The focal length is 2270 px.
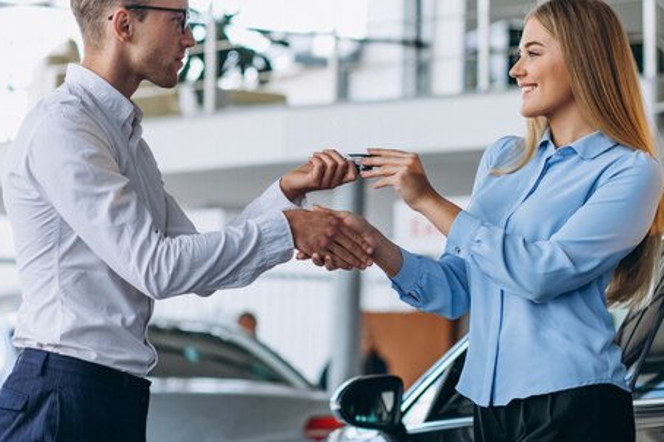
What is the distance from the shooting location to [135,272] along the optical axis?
161 inches

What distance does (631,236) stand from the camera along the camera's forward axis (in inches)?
159

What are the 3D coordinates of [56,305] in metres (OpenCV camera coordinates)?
(-0.51, 0.16, 4.20)

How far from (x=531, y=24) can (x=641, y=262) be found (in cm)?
49

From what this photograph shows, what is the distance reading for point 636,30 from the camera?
2364 cm

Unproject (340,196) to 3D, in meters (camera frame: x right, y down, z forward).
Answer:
(0.06, -0.18, 17.12)

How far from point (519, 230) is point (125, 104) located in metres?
0.82

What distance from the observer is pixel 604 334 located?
159 inches

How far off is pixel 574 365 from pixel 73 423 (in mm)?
918

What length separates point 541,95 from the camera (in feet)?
13.9

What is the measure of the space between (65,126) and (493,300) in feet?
2.79

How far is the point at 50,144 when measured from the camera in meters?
4.16

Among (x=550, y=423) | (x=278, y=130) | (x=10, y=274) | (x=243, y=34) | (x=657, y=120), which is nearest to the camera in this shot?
(x=550, y=423)

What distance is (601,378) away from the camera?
13.0 ft

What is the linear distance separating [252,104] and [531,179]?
587 inches

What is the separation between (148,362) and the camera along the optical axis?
4.31 meters

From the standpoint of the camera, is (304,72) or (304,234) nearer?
(304,234)

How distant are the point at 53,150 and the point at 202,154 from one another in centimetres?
1290

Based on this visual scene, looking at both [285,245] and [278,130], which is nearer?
[285,245]

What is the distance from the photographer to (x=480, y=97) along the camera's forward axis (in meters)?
14.4

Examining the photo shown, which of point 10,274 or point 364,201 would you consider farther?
point 10,274

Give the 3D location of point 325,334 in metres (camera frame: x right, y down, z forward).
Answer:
(-0.08, 1.38, 27.63)

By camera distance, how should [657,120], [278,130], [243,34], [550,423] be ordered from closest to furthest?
[550,423] < [657,120] < [278,130] < [243,34]
